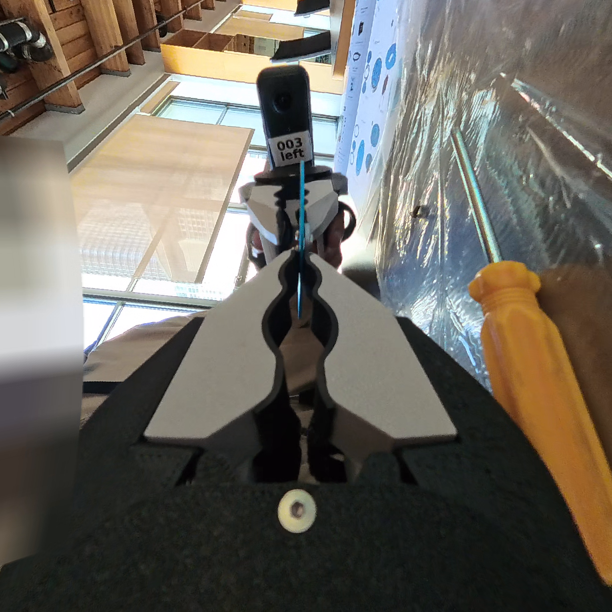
How far from the camera would you say point (178, 195) is, in inches? Digits only.
107.7

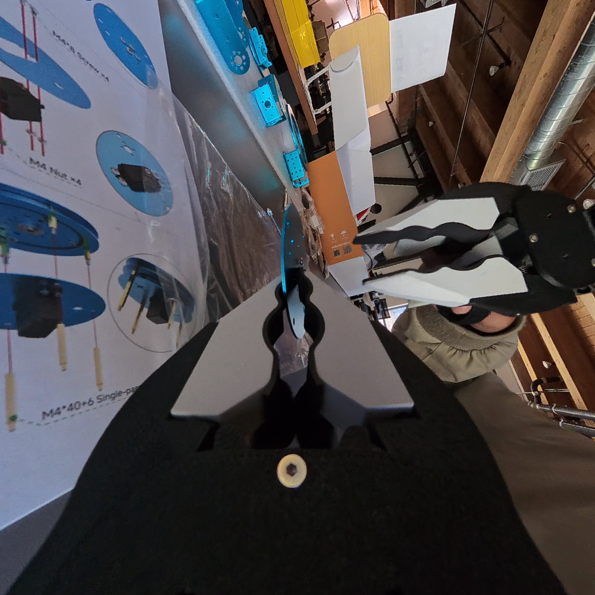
How far from the camera would you say point (288, 11) is, in inches? Digits only.
45.3

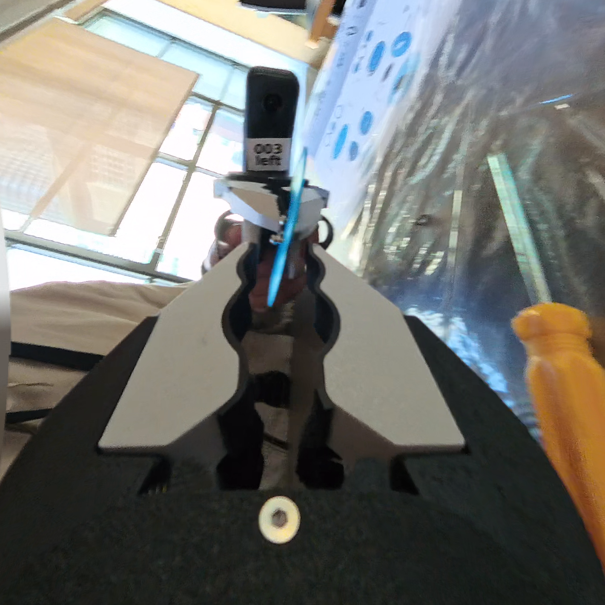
How far from the camera would you say point (216, 230) is, in inches? Digits only.
9.7

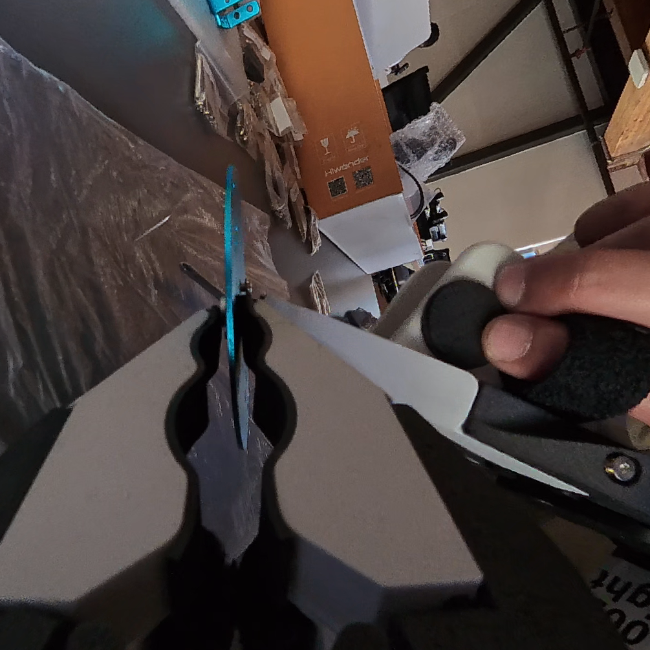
How far from the camera would you say point (630, 462) is, in inches? Digits only.
5.5

